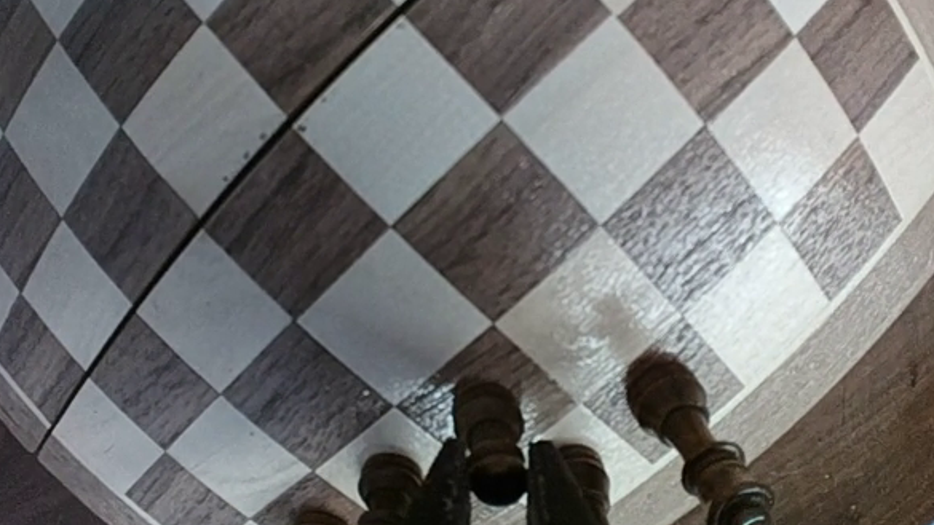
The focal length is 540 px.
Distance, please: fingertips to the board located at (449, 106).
~0.07 m

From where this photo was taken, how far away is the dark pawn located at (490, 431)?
~0.10 m

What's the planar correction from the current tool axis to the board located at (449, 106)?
left: 0.01 m / up: 0.06 m

